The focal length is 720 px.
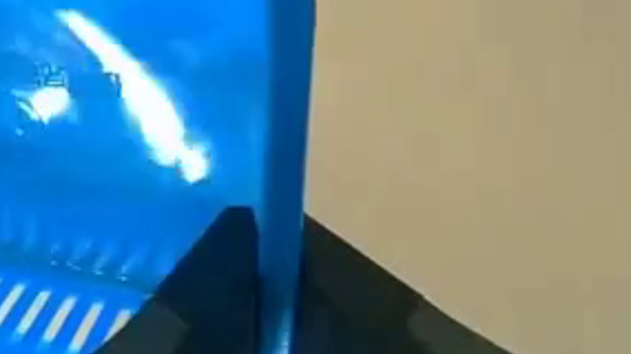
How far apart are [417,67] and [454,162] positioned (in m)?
0.041

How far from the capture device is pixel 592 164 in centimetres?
29.5

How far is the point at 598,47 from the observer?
0.952 feet

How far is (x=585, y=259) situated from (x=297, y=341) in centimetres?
23.5

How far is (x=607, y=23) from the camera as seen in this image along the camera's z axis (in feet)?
0.948

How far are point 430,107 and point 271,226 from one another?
21.6cm

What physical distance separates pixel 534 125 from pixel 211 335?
24.8 cm

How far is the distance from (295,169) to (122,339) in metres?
0.029

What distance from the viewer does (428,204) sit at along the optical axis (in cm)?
29.9

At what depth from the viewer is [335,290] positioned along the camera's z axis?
78 mm

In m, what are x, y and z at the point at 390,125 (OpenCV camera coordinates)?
(0.029, -0.021, 0.297)

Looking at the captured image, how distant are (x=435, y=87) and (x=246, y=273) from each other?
224mm

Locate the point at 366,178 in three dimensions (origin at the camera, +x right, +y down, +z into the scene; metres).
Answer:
(0.019, 0.000, 0.299)

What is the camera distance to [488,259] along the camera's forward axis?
0.301 meters

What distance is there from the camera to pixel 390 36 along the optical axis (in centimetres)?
29.3

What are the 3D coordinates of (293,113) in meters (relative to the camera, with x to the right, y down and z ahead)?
(-0.003, -0.007, 0.081)

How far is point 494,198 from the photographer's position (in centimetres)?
29.8

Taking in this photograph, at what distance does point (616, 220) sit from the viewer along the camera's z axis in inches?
11.68
